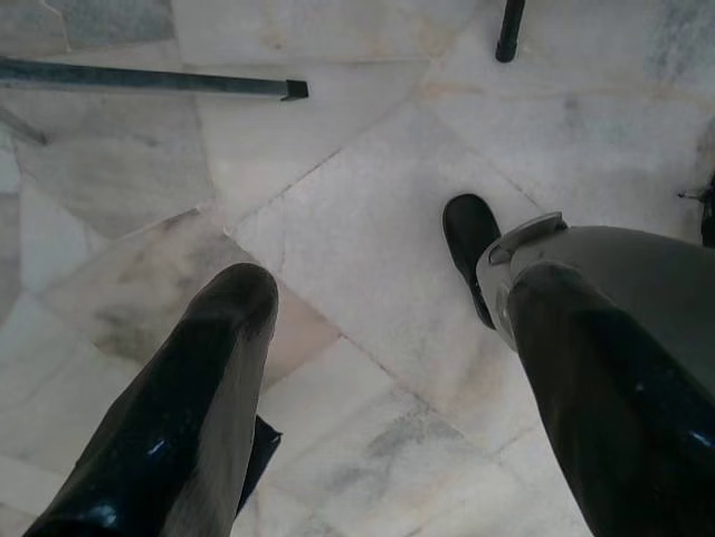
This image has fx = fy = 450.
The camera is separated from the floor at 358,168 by 24 inches.
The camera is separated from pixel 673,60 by 22 inches.
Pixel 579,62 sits 22 inches from the camera.
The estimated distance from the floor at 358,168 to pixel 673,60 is 16 inches.
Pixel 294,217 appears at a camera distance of 24 inches.
